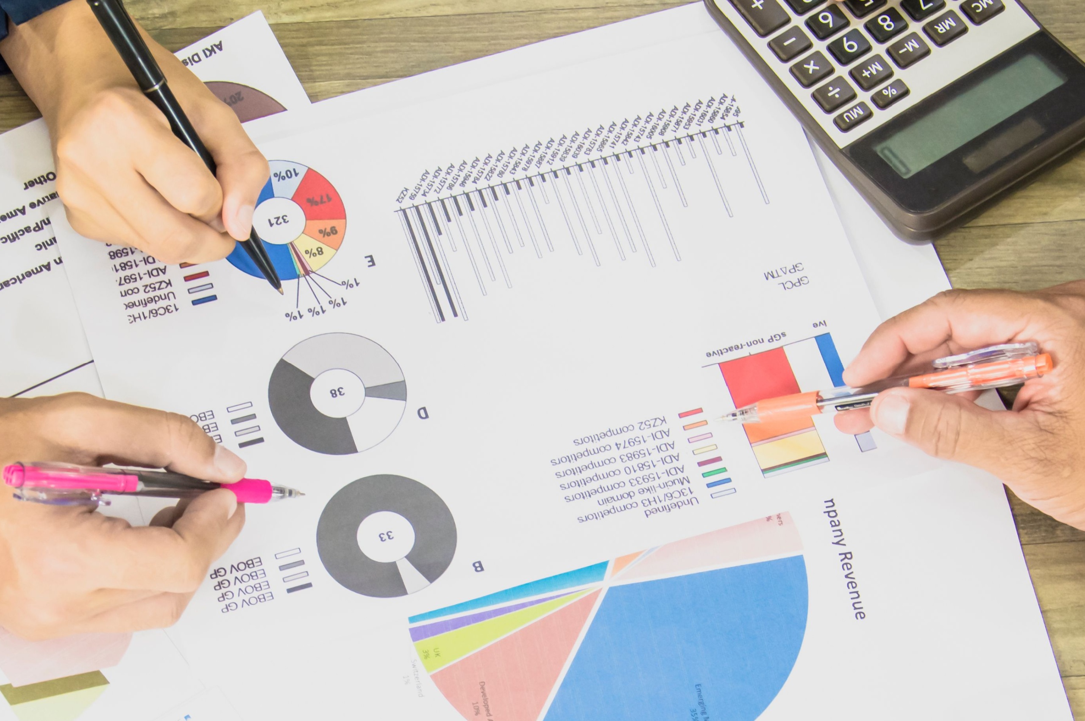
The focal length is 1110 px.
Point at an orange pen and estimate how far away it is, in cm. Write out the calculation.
Pixel: (938, 379)
Edges: (723, 418), (1048, 356)
Size in the image = √((1048 − 723)² + (418 − 356)²) = 331 px
Actual size ≈ 13.7 cm
Depth = focal length × actual size / size in the image = 1110 × 13.7 / 331 = 45.9 cm
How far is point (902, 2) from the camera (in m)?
0.51
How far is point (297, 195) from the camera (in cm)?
50.8
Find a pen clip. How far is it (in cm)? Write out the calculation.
Pixel: (987, 355)
Edges: (932, 364), (1039, 346)
Size in the image = √((1039 − 932)² + (364 − 346)²) = 109 px
Actual size ≈ 4.5 cm
Depth = focal length × actual size / size in the image = 1110 × 4.5 / 109 = 45.8 cm
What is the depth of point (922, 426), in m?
0.45
